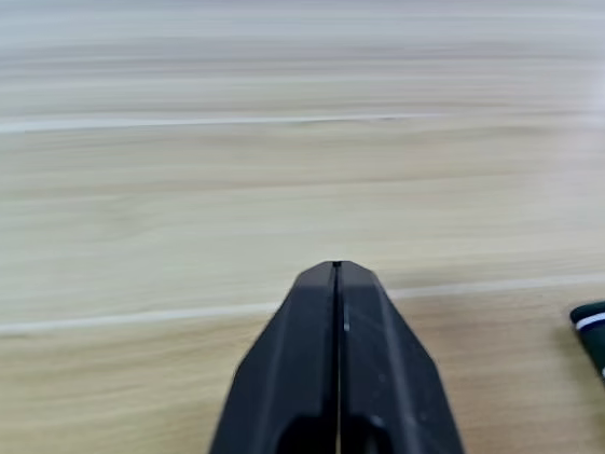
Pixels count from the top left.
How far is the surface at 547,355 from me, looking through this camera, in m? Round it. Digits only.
0.10
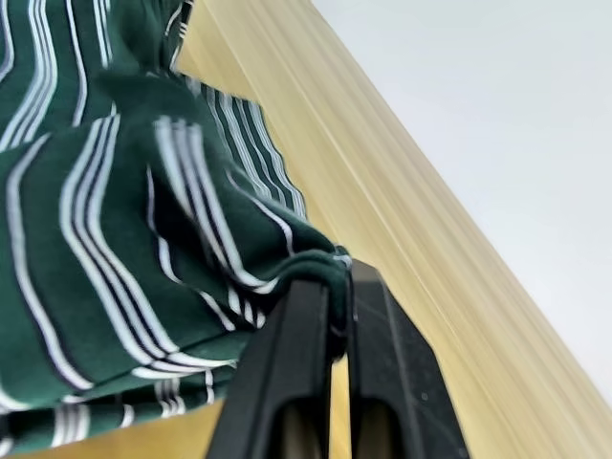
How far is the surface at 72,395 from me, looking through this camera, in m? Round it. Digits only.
0.09
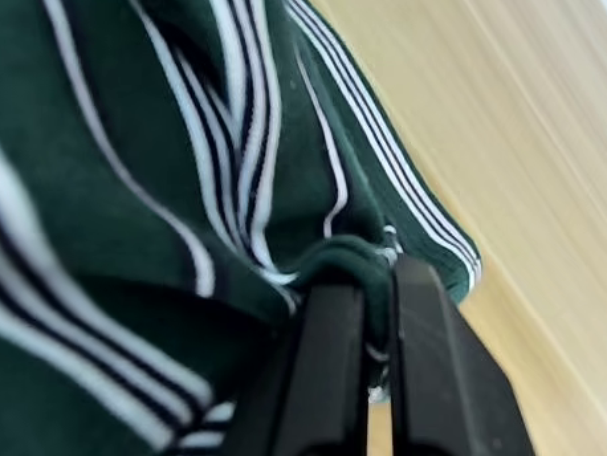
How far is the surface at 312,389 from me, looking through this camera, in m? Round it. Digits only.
0.06
